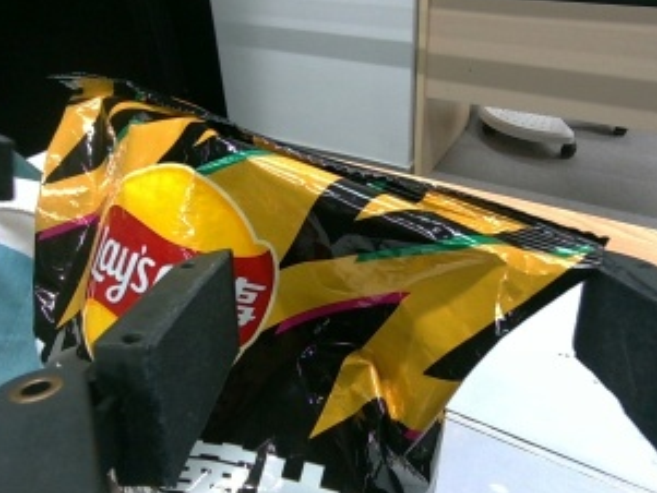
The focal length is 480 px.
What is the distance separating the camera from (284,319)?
9.9cm

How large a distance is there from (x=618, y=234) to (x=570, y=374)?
0.637ft

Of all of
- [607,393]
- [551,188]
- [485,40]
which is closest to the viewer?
[607,393]

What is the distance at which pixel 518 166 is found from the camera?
1.699 meters

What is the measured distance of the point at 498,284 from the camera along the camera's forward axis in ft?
0.271

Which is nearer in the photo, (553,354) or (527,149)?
(553,354)

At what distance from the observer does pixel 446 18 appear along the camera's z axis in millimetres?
1305

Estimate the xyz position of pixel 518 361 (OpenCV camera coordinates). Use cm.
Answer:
(11.6, 7.0, 28.2)

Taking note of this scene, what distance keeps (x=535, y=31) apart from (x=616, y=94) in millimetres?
271

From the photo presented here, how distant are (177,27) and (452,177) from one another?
1.008m

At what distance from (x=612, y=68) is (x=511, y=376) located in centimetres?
120.7

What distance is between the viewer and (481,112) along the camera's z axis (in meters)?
1.921

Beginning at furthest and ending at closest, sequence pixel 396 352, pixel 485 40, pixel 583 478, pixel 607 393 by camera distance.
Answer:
pixel 485 40, pixel 607 393, pixel 583 478, pixel 396 352

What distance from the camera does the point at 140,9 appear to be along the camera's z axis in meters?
1.394

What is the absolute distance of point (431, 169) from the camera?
5.611ft

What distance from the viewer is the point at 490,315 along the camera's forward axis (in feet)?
0.271

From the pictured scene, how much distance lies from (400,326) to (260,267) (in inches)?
1.22

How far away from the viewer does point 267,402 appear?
0.100m

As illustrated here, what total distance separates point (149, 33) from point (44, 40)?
270 millimetres

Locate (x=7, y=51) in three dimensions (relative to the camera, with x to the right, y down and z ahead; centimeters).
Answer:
(-79.8, -48.9, 124.5)

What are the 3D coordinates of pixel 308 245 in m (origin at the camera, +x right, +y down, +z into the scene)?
(-0.004, 0.000, 0.096)

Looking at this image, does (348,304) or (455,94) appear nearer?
(348,304)
